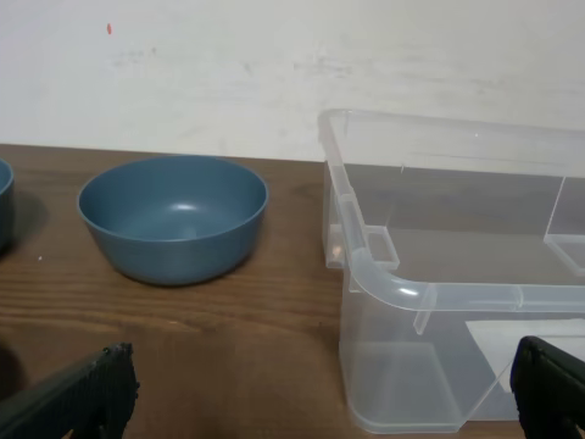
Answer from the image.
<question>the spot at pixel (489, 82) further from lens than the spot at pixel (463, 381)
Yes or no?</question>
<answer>Yes.</answer>
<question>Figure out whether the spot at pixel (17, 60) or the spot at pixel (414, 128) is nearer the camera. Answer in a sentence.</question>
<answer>The spot at pixel (414, 128) is nearer the lens.</answer>
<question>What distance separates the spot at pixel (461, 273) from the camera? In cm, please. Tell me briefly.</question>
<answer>Depth: 38.7 centimetres.</answer>
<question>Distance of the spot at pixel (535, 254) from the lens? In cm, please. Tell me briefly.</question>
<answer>Around 42.3 centimetres.</answer>
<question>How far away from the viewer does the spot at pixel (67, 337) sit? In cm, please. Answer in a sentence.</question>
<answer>That's 29.8 centimetres.</answer>
